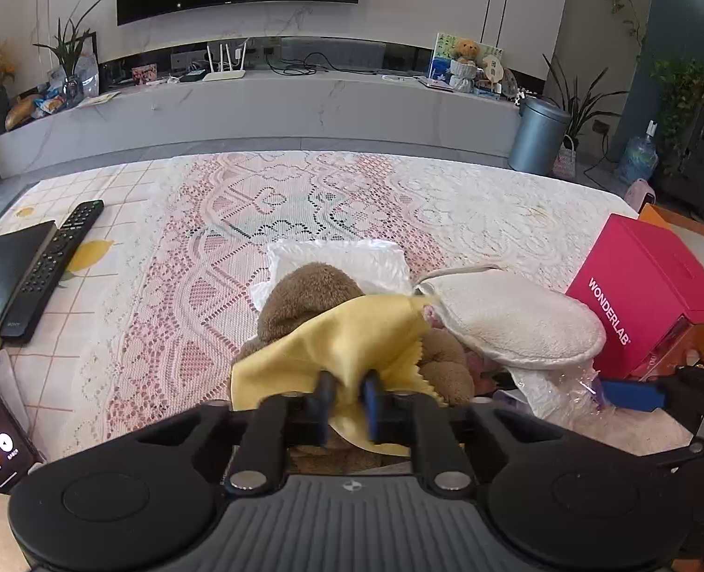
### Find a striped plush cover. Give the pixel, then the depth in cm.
I can't spot any striped plush cover.

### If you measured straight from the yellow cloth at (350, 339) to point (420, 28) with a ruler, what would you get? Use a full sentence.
The real-world distance between the yellow cloth at (350, 339) and point (420, 28) is approximately 188.5 cm.

